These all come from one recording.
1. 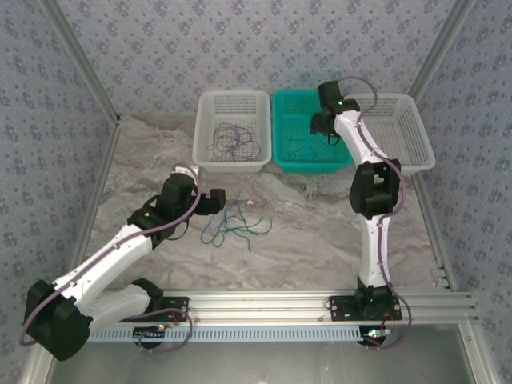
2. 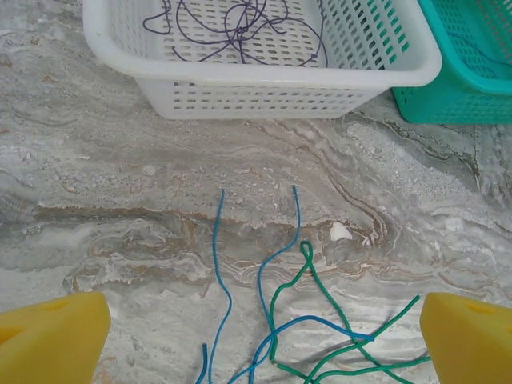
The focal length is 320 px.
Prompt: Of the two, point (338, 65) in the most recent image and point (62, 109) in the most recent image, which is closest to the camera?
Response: Point (62, 109) in the most recent image.

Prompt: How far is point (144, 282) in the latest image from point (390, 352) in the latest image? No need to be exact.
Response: 205 millimetres.

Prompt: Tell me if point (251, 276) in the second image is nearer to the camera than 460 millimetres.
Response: Yes.

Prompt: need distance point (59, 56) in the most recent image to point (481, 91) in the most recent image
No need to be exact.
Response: 375 millimetres.

